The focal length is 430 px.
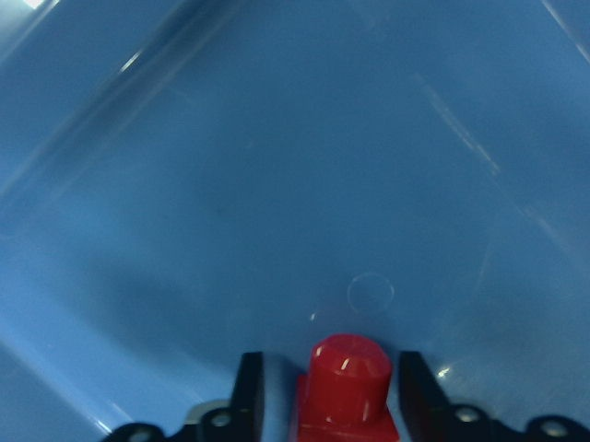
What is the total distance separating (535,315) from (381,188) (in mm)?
73

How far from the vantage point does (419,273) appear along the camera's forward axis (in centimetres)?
15.0

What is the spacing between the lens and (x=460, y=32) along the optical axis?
0.451ft

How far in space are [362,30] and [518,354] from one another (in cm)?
12.6

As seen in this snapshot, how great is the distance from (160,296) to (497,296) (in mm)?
119

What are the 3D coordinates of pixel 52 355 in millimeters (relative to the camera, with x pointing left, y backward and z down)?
(87, -152, 47)

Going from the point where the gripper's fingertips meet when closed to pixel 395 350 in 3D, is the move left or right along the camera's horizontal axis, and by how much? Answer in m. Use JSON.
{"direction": "right", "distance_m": 0.023}

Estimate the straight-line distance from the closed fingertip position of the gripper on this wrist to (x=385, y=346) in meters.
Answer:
0.024

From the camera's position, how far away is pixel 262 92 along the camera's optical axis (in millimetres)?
140

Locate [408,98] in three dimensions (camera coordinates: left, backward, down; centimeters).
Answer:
(-3.7, -14.1, -4.1)

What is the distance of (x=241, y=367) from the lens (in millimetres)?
143

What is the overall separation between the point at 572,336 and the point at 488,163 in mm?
71

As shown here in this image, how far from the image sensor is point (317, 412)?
0.133 metres

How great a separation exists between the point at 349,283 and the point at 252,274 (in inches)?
1.35

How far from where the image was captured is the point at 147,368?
0.504 ft

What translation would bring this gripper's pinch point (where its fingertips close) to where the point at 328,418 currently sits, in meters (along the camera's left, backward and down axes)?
(0.003, 0.029, 0.003)

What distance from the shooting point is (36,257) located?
14.7cm

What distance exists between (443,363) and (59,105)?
15.7 cm

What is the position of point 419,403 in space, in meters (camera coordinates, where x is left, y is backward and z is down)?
(-0.034, -0.120, 0.051)

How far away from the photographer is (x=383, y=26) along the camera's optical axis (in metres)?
0.137

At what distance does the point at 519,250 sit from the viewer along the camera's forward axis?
149 millimetres
